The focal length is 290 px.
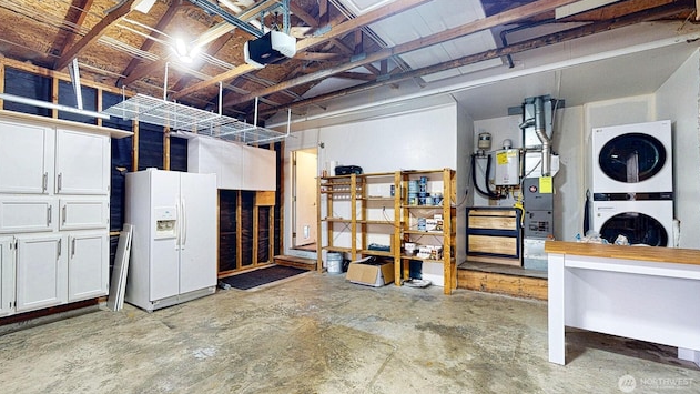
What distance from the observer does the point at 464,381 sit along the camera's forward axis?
2212 mm

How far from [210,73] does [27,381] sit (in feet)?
12.8

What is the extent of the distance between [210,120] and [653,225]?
578 centimetres

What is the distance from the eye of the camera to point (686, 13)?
2.65 m

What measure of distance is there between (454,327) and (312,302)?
180 centimetres

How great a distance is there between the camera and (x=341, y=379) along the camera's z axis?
224 cm

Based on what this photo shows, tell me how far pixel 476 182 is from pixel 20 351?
615 centimetres

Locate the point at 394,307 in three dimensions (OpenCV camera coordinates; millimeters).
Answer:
(563, 1411, 3713)

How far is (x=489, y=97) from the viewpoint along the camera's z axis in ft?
14.1

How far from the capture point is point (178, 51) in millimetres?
2952

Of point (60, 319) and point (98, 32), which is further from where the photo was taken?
point (60, 319)

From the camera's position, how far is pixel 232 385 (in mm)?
2167

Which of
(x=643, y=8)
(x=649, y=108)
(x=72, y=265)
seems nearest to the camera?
(x=643, y=8)

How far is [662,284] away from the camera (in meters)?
2.38

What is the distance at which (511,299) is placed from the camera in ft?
13.2

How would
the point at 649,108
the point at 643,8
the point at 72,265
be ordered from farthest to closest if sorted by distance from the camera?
1. the point at 649,108
2. the point at 72,265
3. the point at 643,8

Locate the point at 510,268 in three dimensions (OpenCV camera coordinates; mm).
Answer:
(2434, 1076, 4429)

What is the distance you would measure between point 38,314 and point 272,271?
10.1 feet

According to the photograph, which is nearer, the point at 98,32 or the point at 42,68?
the point at 98,32

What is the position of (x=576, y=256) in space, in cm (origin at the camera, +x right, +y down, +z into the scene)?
(185, 49, 239)

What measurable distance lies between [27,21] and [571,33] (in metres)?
5.62

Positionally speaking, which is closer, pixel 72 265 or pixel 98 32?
pixel 98 32

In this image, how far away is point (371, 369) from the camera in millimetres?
2372
